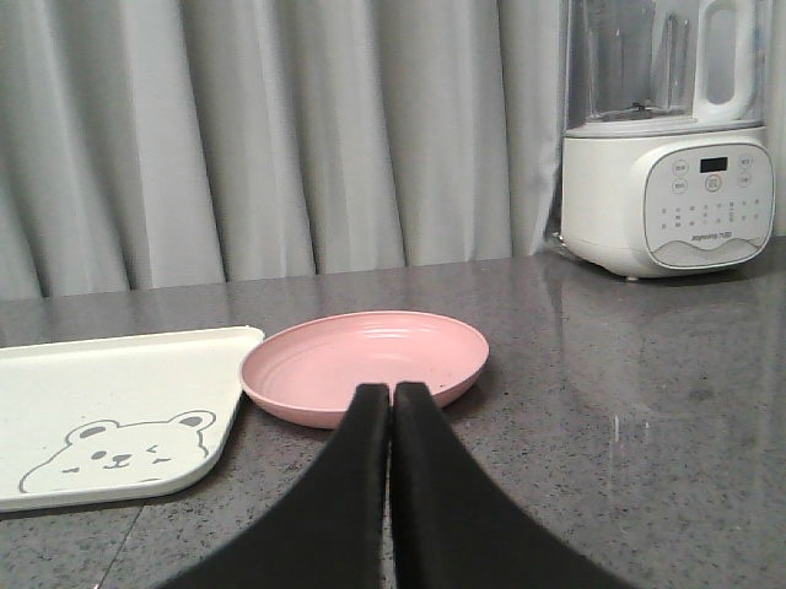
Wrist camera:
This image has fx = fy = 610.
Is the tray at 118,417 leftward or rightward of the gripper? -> left
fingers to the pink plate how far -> 391 mm
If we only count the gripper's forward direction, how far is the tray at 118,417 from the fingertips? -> 290 mm
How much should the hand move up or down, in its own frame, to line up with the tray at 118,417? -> down 193 mm
